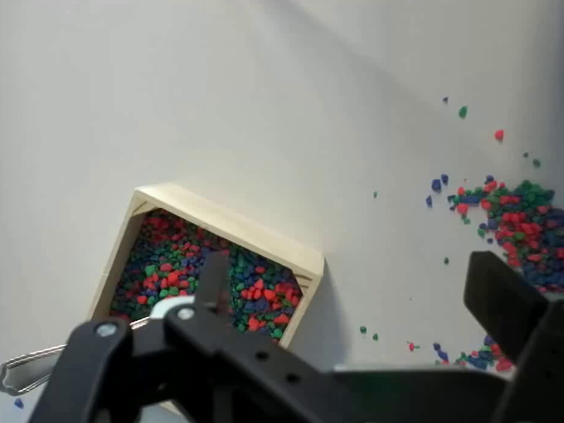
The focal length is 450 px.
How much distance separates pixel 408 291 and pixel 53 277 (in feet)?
0.951

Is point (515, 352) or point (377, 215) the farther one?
point (377, 215)

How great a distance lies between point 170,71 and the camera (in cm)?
33.1

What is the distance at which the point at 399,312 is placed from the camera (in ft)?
1.104

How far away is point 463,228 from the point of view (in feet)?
1.054

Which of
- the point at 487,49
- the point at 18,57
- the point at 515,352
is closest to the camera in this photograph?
the point at 515,352

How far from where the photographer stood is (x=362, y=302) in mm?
339

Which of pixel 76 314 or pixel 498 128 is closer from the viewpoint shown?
pixel 498 128

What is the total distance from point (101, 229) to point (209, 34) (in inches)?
6.89

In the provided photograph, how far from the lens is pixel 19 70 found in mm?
346

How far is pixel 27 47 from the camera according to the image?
0.342 m

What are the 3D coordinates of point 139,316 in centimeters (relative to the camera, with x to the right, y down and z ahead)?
(-10.3, 7.6, 32.0)

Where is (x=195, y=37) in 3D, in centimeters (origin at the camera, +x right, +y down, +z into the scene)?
(-6.4, -12.7, 32.4)

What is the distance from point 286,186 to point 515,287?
0.214 m

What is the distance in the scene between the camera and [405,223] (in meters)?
0.326

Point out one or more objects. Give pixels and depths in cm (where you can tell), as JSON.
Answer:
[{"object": "open box", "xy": [240, 230], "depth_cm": 30.2}, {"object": "silver handle", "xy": [35, 365]}]

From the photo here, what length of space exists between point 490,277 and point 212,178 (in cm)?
23.2

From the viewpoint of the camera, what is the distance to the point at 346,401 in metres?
0.077
